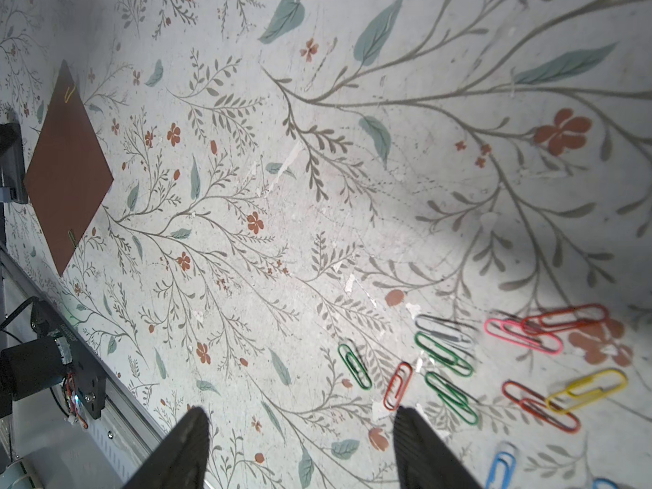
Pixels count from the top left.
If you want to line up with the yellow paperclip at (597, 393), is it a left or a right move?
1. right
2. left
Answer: 1
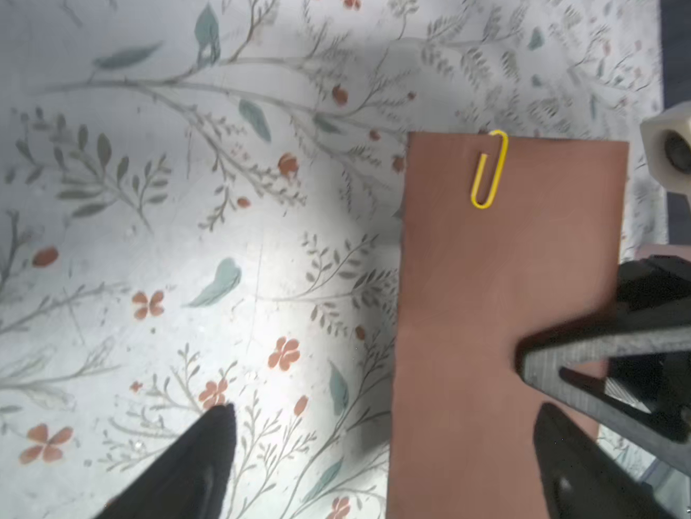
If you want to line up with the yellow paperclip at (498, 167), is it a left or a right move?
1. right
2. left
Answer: 1
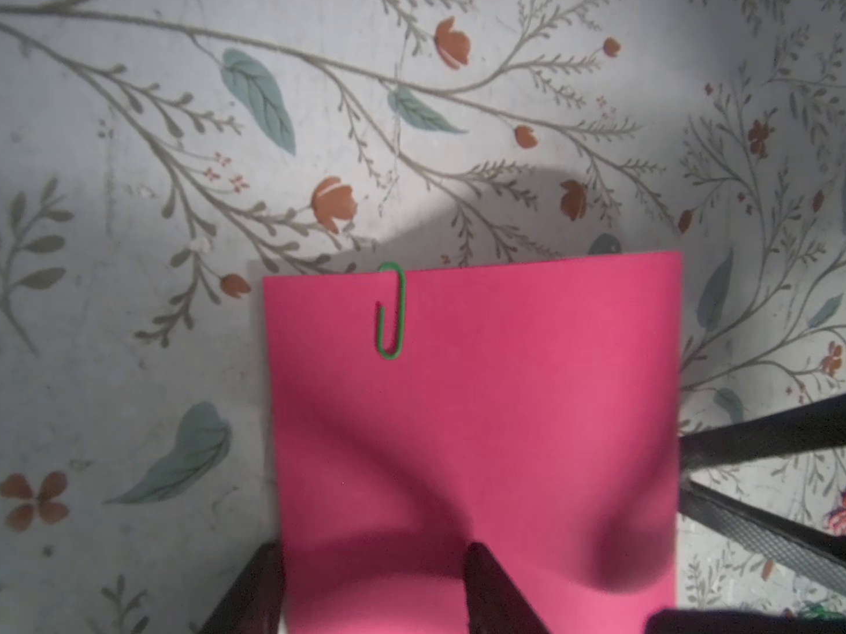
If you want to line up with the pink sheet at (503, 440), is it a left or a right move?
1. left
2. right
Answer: 2
